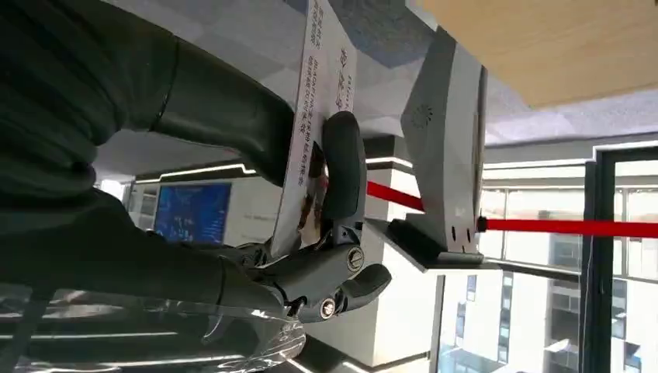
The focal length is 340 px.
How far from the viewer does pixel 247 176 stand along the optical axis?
500.7 centimetres

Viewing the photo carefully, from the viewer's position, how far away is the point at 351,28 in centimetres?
160.1

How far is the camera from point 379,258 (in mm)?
3042
